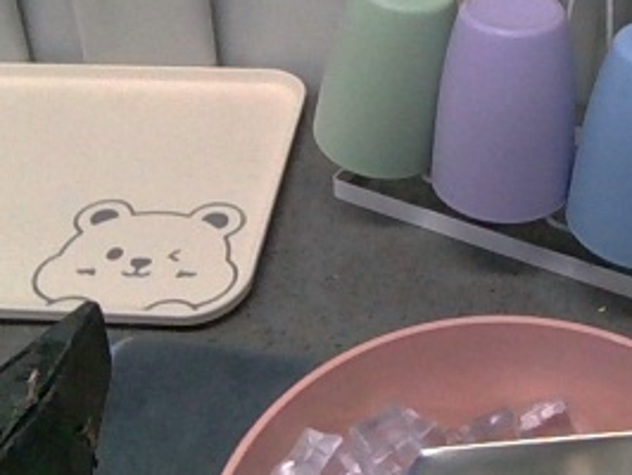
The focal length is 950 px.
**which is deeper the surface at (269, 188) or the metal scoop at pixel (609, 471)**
the surface at (269, 188)

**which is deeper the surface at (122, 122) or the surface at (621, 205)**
the surface at (122, 122)

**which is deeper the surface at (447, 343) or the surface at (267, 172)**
the surface at (267, 172)

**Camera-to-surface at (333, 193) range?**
61.3 cm

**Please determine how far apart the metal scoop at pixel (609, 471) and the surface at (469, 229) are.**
24.9 cm

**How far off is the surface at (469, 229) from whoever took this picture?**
55.3 cm

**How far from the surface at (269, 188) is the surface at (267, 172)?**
2.3 cm

